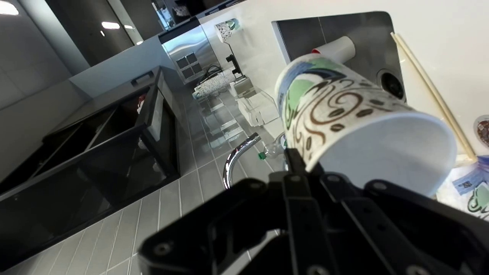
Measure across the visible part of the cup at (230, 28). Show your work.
True size ≈ 11.5 cm
Endpoints: (217, 34), (239, 25)
Size in the image = √((239 − 217)² + (34 − 25)²) = 24 px
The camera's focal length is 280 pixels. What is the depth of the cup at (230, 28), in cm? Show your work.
Depth = focal length × true size / size in the image = 280 × 11.5 / 24 = 134.2 cm
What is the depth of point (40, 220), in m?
1.355
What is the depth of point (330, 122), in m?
0.141
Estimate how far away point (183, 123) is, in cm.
229.2
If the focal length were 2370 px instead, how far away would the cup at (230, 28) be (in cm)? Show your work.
Depth = focal length × true size / size in the image = 2370 × 11.5 / 24 = 1135.6 cm
